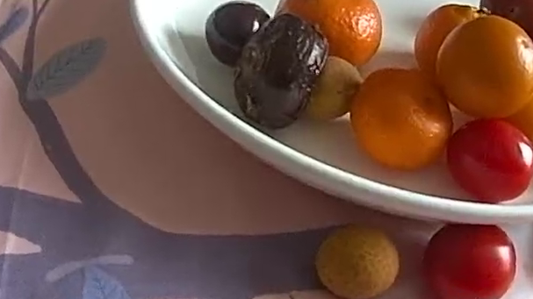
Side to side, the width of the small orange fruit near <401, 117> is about 3.6 cm.
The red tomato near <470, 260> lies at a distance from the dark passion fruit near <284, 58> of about 9.1 cm.
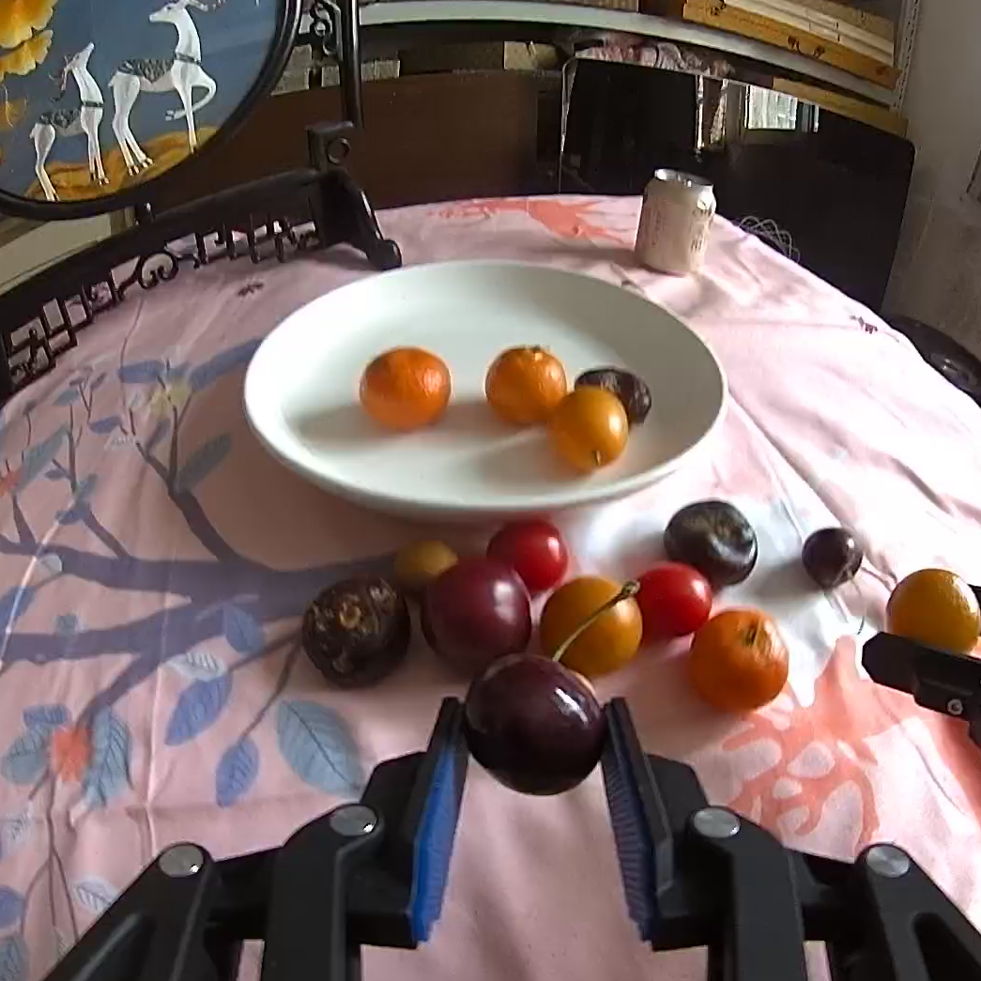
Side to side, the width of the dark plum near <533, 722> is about 3.0 cm.
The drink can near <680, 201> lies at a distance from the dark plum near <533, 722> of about 47.5 cm.
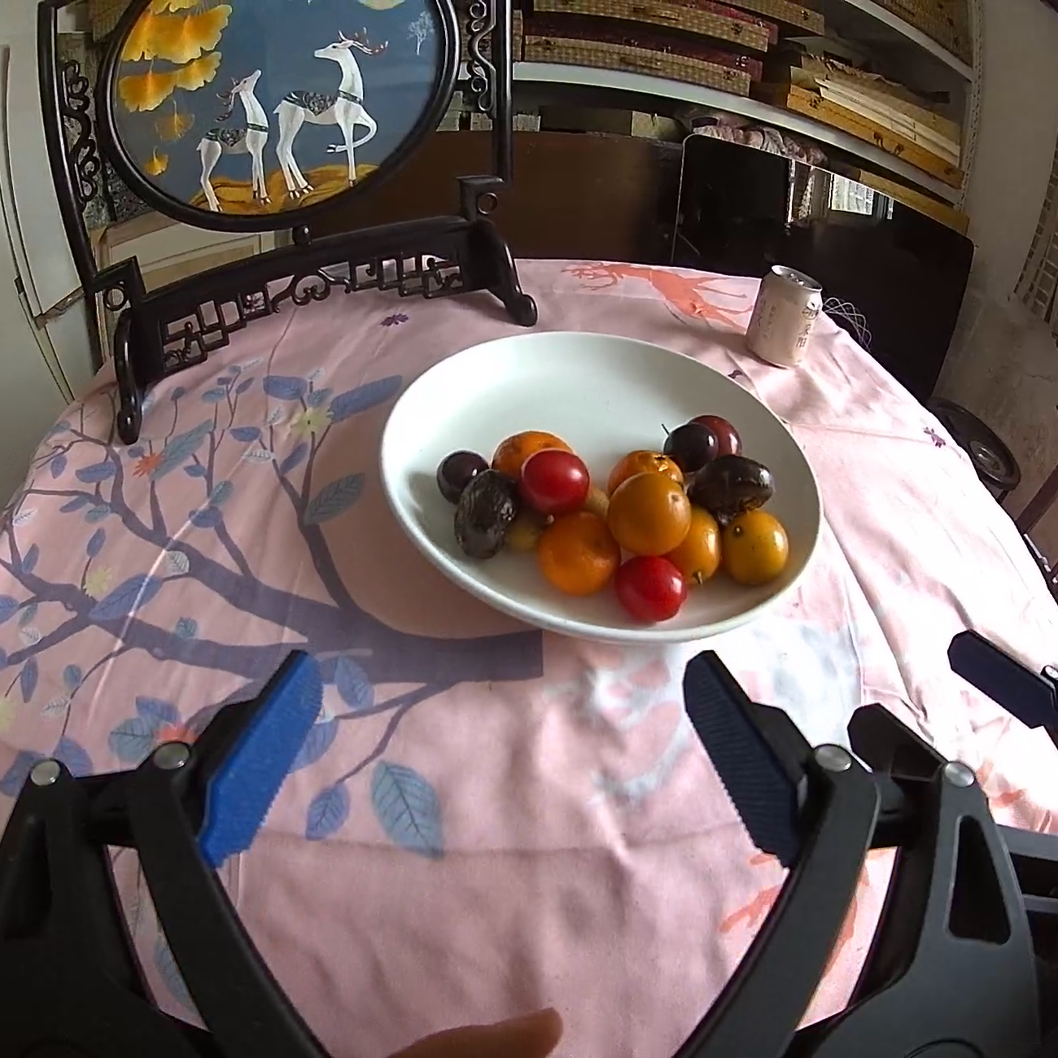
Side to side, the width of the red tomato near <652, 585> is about 2.9 cm.
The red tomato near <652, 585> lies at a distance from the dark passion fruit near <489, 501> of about 8.1 cm.
